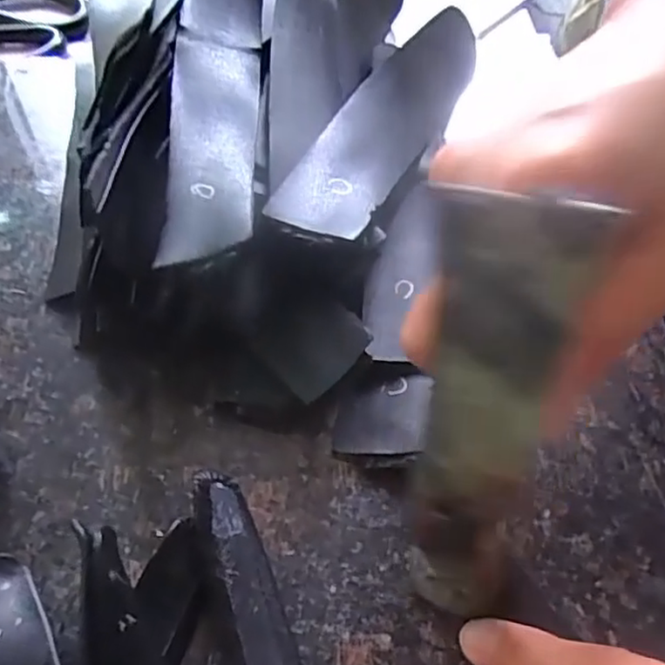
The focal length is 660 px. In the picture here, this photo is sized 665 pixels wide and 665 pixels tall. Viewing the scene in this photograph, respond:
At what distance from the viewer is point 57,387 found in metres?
0.253

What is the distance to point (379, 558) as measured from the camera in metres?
0.215

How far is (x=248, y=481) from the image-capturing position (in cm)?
23.0

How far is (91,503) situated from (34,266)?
0.386ft

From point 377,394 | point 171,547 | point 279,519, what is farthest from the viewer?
point 377,394

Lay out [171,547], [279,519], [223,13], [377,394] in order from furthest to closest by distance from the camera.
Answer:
[223,13] > [377,394] > [279,519] > [171,547]

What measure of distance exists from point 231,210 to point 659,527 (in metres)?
0.181

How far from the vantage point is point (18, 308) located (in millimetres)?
276

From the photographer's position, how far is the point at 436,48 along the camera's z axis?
13.30 inches

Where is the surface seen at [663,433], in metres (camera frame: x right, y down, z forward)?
(0.123, 0.038, 0.245)

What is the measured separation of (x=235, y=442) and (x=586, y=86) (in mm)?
160

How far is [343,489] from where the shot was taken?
229mm

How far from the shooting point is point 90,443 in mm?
239

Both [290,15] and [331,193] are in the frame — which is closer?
[331,193]

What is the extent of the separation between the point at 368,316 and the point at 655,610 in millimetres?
141

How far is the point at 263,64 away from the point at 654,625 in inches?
10.15

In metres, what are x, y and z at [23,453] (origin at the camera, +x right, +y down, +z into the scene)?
(-0.113, 0.045, 0.236)

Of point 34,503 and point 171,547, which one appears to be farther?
point 34,503

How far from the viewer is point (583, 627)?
20.2 centimetres

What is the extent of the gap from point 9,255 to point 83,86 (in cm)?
9.4

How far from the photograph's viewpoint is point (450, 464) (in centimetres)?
12.5

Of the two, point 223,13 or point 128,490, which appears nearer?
point 128,490

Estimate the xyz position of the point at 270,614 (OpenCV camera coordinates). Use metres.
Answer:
(-0.020, 0.090, 0.201)
